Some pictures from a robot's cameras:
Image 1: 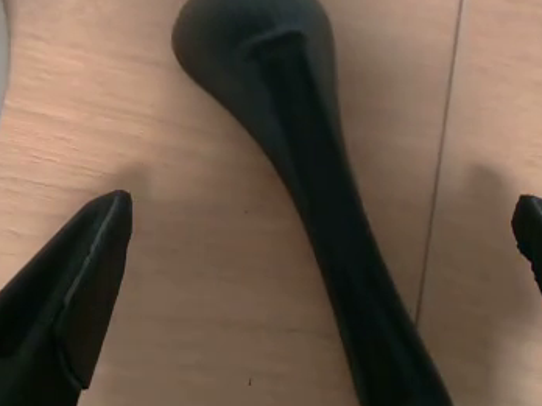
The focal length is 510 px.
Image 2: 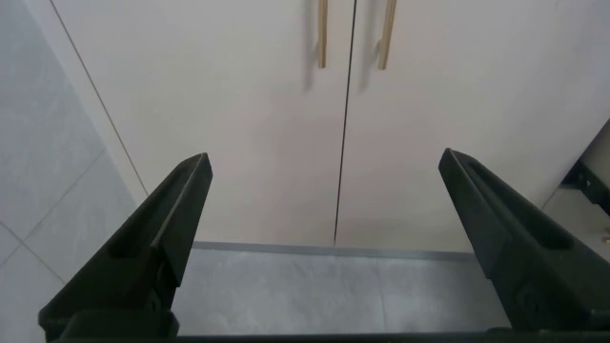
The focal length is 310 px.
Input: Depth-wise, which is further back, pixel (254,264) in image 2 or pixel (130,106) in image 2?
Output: Pixel (254,264) in image 2, it's more distant.
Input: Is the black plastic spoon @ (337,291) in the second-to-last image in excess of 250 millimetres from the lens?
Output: No.
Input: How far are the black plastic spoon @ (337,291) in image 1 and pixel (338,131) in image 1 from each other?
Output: Best guess: 45 millimetres.
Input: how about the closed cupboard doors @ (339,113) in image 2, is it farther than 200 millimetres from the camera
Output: Yes.
